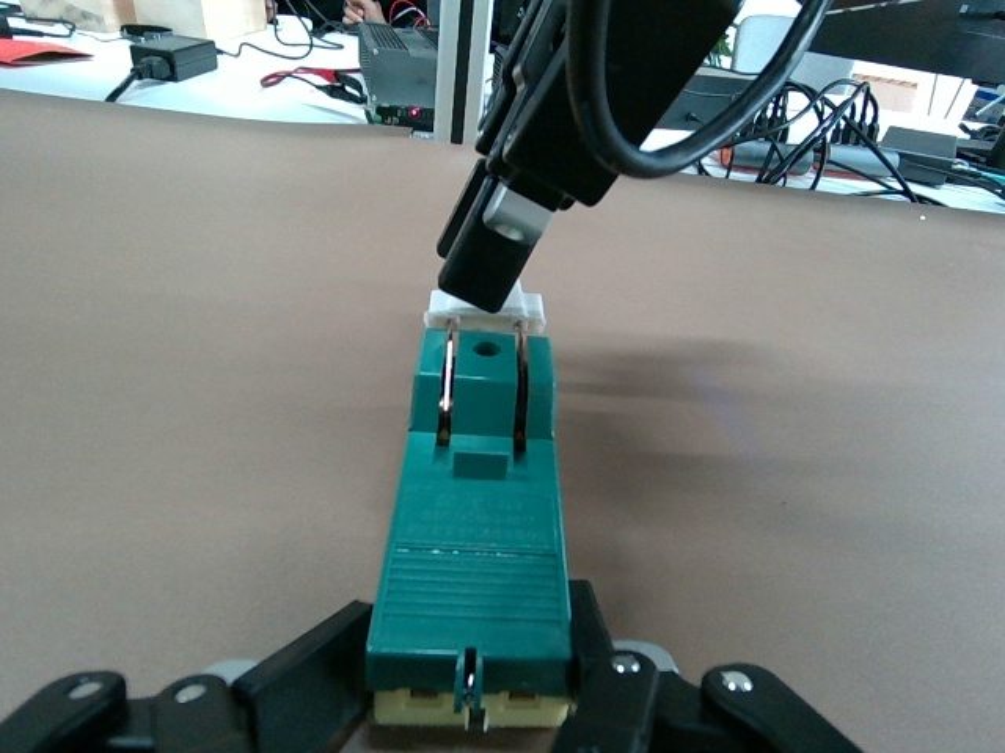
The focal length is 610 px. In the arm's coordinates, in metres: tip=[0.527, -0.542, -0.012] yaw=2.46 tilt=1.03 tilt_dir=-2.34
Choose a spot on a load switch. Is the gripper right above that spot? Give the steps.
Load switch: at (471, 516)
Going straight down, the gripper lands at: (469, 613)
Error right in the picture ~ -0.003 m
Error up in the picture ~ 0.004 m
Picture right, in the arm's axes = (cos(yaw), sin(yaw)) = (cos(2.46), sin(2.46)) = (-0.777, 0.630)
Picture up, in the arm's axes = (-sin(yaw), cos(yaw)) = (-0.630, -0.777)
Move = error right * picture right + error up * picture up = -0.003 * (-0.777, 0.630) + 0.004 * (-0.630, -0.777) = (0.000, -0.005) m
Target = tip + move = (0.527, -0.542) + (0.000, -0.005) = (0.527, -0.547) m
Length of the move = sqrt(0.000**2 + (-0.005)**2) = 0.005 m
Lined up (within 0.02 m)? 0.005 < 0.02, so yes
